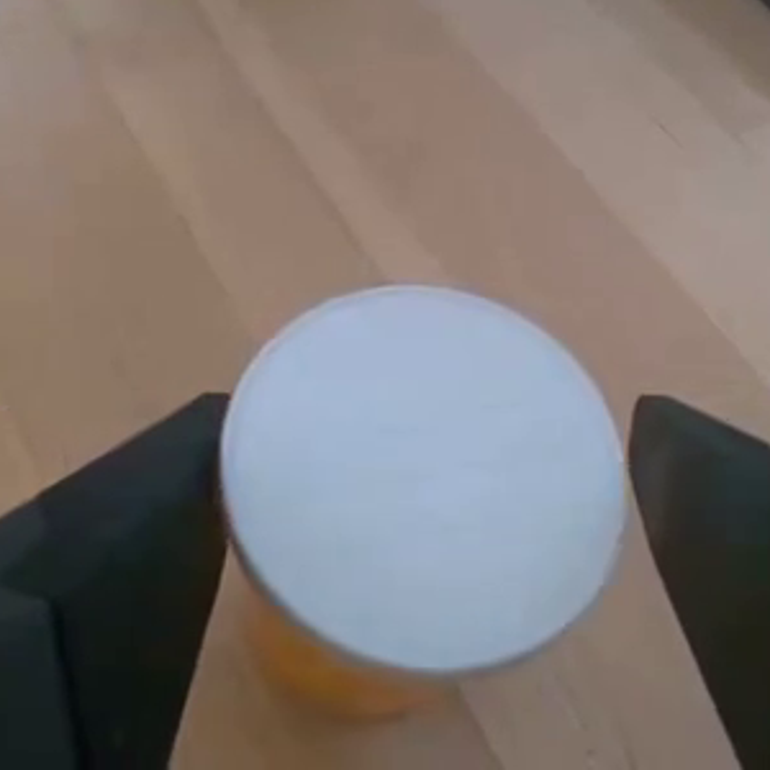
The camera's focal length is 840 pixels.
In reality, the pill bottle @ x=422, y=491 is 0.045 meters wide.
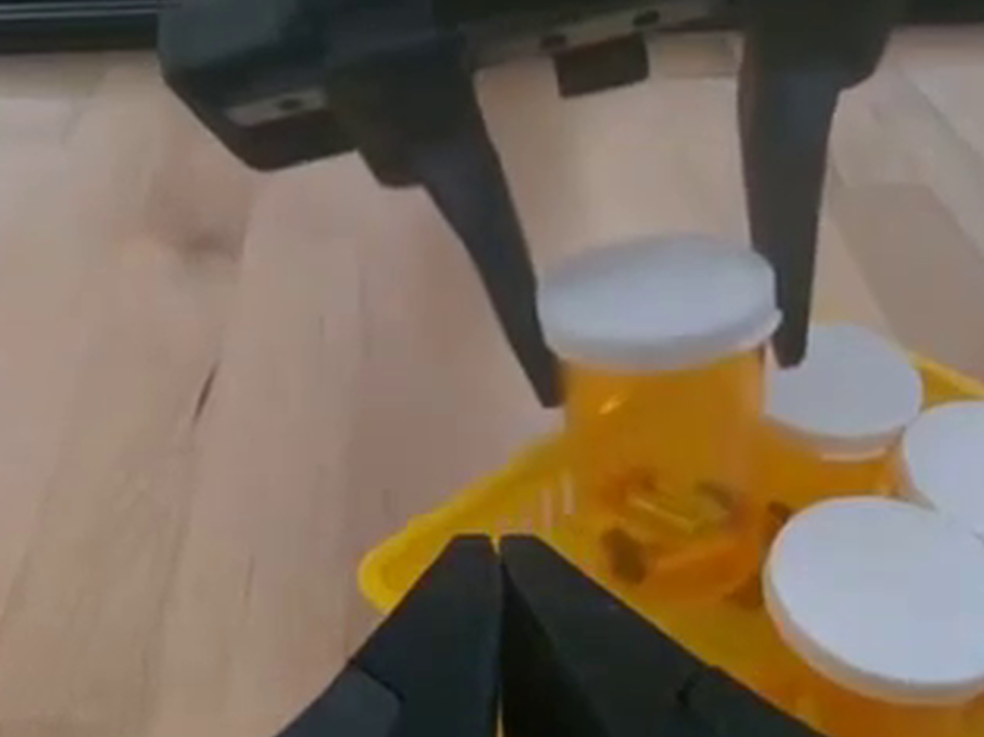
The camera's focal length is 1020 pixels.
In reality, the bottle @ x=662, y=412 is 0.040 meters wide.
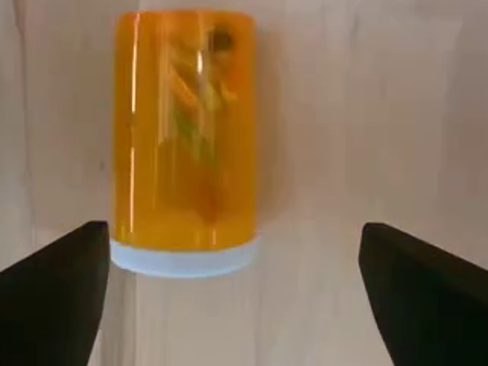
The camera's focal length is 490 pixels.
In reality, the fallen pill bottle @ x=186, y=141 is 0.037 meters wide.
